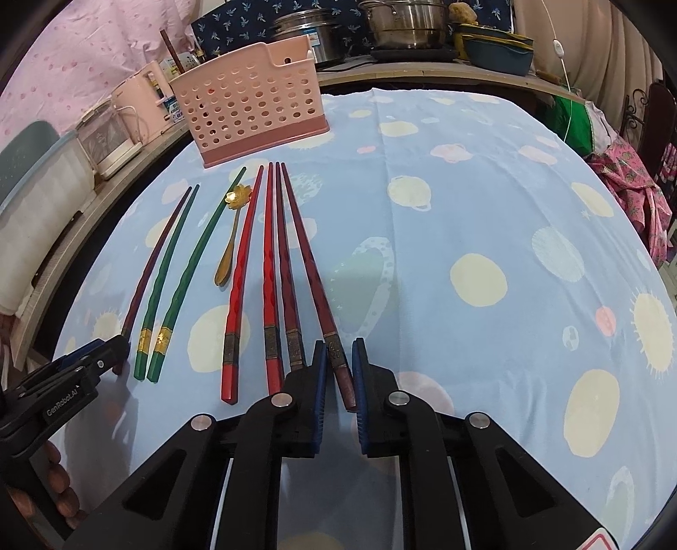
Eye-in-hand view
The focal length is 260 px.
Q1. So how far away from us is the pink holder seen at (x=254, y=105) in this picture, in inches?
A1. roughly 10.1 inches

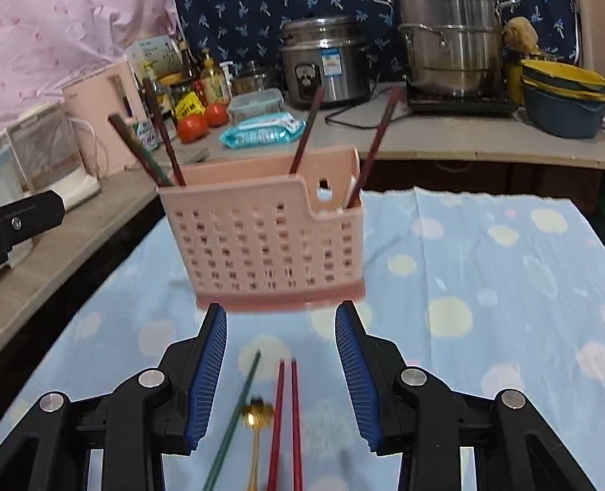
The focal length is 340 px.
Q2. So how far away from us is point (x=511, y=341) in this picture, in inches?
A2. roughly 10.7 inches

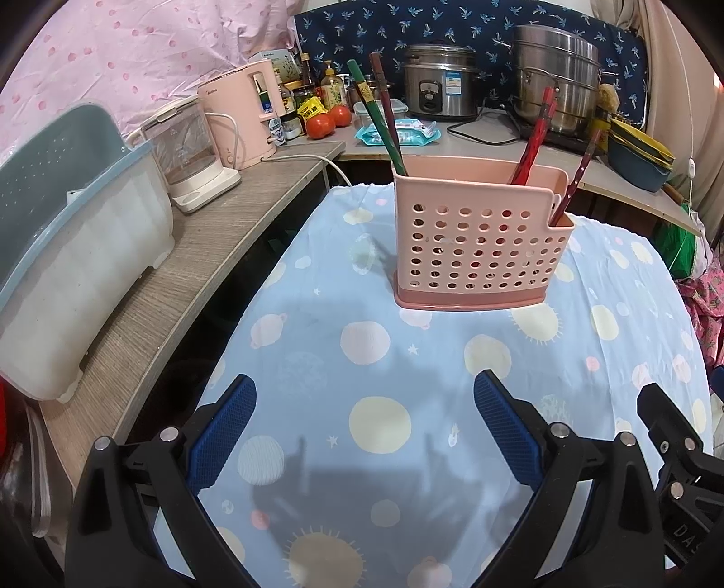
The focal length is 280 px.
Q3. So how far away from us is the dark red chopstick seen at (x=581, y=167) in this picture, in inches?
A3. roughly 8.0 inches

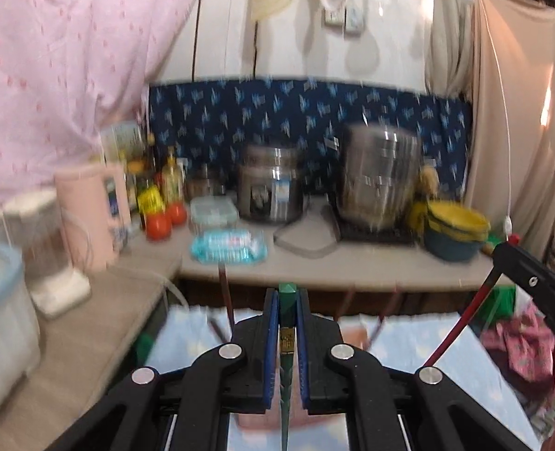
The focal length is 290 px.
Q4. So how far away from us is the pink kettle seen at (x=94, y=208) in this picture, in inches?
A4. roughly 22.1 inches

